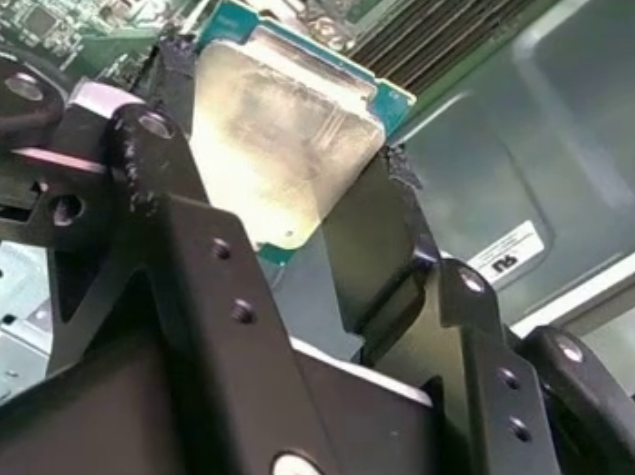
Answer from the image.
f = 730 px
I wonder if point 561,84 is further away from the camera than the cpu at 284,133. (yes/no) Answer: Yes
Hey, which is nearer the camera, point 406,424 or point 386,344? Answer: Pretty sure it's point 406,424.
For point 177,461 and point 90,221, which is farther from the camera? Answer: My answer is point 90,221.
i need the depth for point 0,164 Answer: Somewhere near 93 mm.
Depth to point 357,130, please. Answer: The depth is 146 mm.
